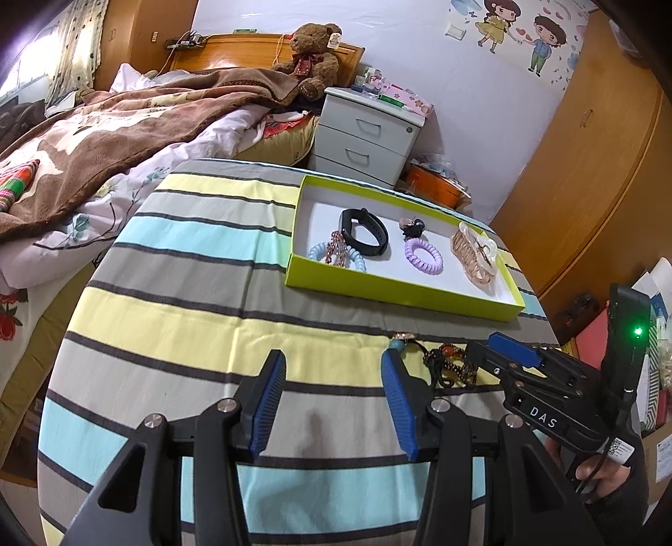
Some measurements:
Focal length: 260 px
Input: Which is the more distant of the point at (348, 482) and the white nightstand?
Output: the white nightstand
Input: Find the distance between the point at (303, 248) and the camera.
Output: around 24.7 centimetres
Input: Okay, the point at (198, 111) versus the lime-green tray @ (394, 290): which one's closer to the camera?
Output: the lime-green tray @ (394, 290)
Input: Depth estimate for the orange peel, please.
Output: I can't spot any orange peel.
